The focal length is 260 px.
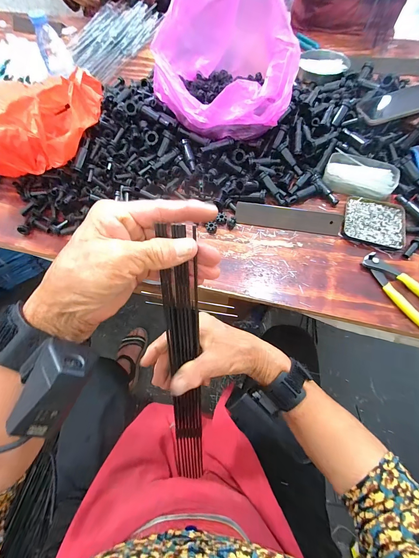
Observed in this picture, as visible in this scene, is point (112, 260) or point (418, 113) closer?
point (112, 260)

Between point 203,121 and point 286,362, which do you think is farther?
point 203,121

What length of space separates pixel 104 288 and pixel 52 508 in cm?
46.3

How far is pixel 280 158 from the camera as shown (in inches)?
19.79

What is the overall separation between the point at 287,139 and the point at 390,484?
53.7 centimetres

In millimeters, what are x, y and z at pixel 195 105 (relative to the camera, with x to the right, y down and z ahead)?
(-25, -302, 453)

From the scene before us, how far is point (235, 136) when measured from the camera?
1.591ft

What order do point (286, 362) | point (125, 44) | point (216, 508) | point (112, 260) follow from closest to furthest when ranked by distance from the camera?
point (112, 260)
point (286, 362)
point (216, 508)
point (125, 44)

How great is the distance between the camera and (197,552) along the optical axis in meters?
0.230

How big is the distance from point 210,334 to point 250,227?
0.236 metres

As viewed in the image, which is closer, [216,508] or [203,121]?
[216,508]

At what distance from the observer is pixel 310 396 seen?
29.0 cm

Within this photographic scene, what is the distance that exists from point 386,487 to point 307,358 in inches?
10.37

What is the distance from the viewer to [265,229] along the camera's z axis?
45.2 cm

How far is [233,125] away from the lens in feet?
1.522

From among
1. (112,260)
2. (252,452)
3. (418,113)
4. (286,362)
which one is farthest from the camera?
(418,113)

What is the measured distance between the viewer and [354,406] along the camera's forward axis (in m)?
0.940

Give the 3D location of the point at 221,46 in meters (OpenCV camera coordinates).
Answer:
(0.023, -0.456, 0.510)

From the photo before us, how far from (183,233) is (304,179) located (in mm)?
371

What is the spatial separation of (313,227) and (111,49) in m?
0.774

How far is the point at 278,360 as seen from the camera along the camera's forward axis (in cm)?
30.0

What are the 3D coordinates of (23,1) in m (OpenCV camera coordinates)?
(-1.010, -1.504, 1.414)

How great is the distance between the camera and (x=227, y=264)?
16.78 inches
